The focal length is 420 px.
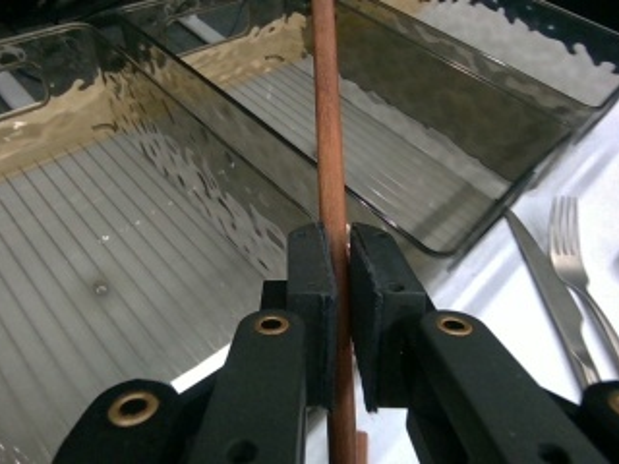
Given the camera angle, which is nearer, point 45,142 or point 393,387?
point 393,387

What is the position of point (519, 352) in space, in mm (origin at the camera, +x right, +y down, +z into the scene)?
(120, 69, 242)

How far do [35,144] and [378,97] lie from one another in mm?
259

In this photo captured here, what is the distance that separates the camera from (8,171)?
0.264m

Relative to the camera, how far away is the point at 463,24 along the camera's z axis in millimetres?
442

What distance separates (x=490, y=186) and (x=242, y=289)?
0.687 feet

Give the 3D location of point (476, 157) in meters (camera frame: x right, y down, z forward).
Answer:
(0.131, -0.058, 0.330)

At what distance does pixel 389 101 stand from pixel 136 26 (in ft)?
0.655

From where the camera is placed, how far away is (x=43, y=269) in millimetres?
228

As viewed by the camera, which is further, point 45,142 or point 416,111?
point 416,111

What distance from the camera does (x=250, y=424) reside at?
0.049 m

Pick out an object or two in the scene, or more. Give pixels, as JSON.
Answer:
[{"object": "slim reddish-brown wooden chopstick", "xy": [327, 124]}]

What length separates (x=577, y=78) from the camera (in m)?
0.393

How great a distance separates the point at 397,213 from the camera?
11.59 inches

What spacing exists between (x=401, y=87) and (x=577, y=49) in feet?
0.604

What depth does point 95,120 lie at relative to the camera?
0.293 m

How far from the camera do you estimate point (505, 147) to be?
31.1 centimetres

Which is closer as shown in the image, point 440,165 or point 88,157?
point 88,157
